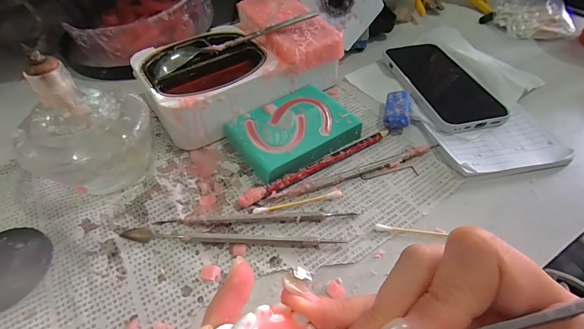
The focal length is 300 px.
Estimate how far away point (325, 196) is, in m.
0.241
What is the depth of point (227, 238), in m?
0.220
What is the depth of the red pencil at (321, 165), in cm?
26.5
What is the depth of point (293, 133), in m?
0.276
